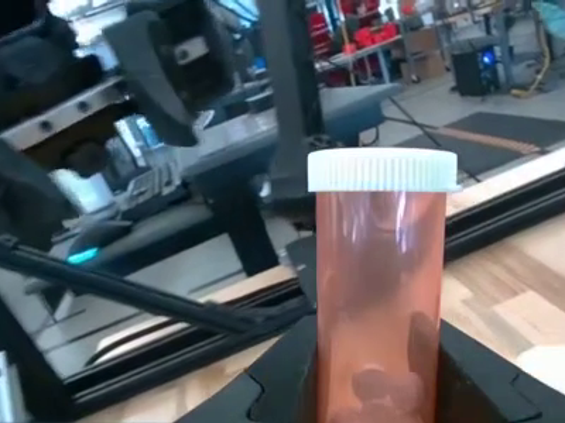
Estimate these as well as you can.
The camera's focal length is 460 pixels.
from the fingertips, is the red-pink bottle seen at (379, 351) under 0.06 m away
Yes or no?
Yes
